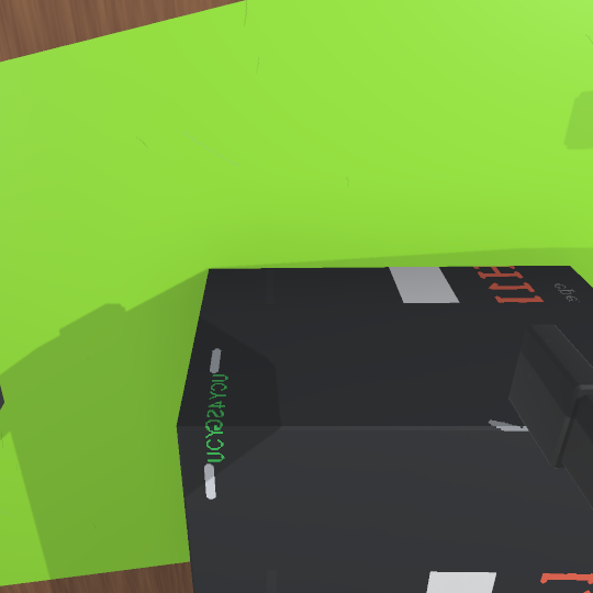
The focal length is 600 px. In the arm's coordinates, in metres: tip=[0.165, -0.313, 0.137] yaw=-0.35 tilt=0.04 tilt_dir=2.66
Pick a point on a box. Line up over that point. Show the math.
Box: at (390, 434)
Going straight down, the gripper lands at: (262, 173)
Error right in the image ~ 0.035 m
Error up in the image ~ -0.040 m
Image right, in the arm's axes = (cos(yaw), sin(yaw)) = (cos(-0.35), sin(-0.35)) = (0.939, -0.343)
Image up, in the arm's axes = (-sin(yaw), cos(yaw)) = (0.343, 0.939)
Move = error right * image right + error up * image up = 0.035 * (0.939, -0.343) + (-0.040) * (0.343, 0.939) = (0.019, -0.050) m
Goal = tip + move = (0.165, -0.313) + (0.019, -0.050) = (0.184, -0.363) m
Distance to move = sqrt(0.019**2 + (-0.050)**2) = 0.053 m
Lined up before the move (within 0.02 m)? 0.053 >= 0.02, so no
